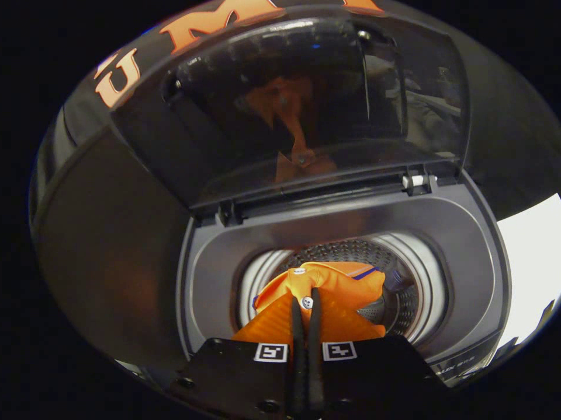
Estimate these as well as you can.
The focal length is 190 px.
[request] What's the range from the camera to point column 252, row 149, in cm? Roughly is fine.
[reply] 20 centimetres
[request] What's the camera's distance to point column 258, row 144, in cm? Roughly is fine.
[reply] 20 centimetres
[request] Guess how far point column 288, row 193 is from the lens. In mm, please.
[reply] 230 millimetres
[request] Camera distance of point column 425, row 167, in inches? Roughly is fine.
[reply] 7 inches
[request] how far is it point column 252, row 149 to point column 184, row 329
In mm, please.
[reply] 284 millimetres
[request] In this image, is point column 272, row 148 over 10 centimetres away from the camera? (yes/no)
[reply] Yes
